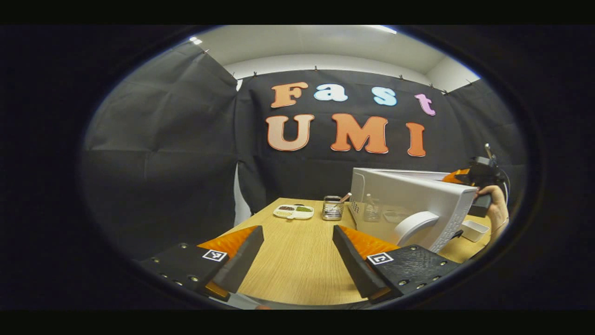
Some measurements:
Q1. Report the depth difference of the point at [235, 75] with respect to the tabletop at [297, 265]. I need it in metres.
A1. ~0.985 m.

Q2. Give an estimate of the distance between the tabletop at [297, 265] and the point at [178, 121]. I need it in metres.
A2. ~0.873 m.

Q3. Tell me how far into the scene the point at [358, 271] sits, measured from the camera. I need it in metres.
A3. ~0.071 m.

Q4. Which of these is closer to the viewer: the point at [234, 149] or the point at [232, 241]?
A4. The point at [232, 241].

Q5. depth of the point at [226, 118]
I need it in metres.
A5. ~0.978 m.

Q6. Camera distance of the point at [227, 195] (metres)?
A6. ~0.980 m.

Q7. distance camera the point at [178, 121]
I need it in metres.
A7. ~0.560 m.

